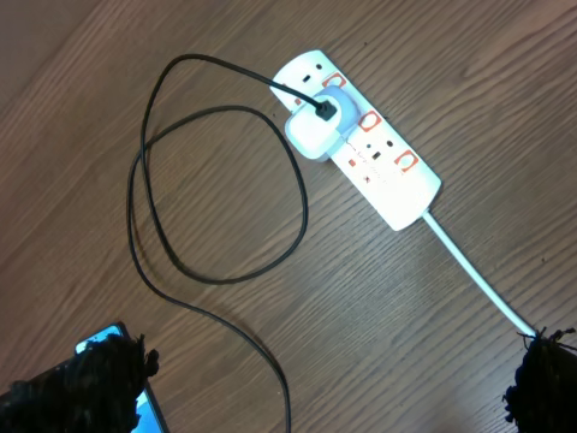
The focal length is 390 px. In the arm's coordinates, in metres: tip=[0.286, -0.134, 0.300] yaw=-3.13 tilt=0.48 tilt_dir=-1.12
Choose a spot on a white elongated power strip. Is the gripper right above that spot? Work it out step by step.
White elongated power strip: at (388, 172)
Going straight down, the gripper lands at: (402, 249)
Error right in the image ≈ -0.012 m
Error up in the image ≈ 0.076 m
Image right, in the arm's axes = (cos(yaw), sin(yaw)) = (cos(-3.13), sin(-3.13)) = (-1.000, -0.012)
Image up, in the arm's axes = (-sin(yaw), cos(yaw)) = (0.012, -1.000)
Move = error right × image right + error up × image up = -0.012 × (-1.000, -0.012) + 0.076 × (0.012, -1.000) = (0.013, -0.076) m
Goal = tip + move = (0.286, -0.134) + (0.013, -0.076) = (0.299, -0.210) m
Distance to move = √(0.013² + (-0.076)²) = 0.077 m
Lined up (within 0.02 m)? 0.077 ≥ 0.02, so no
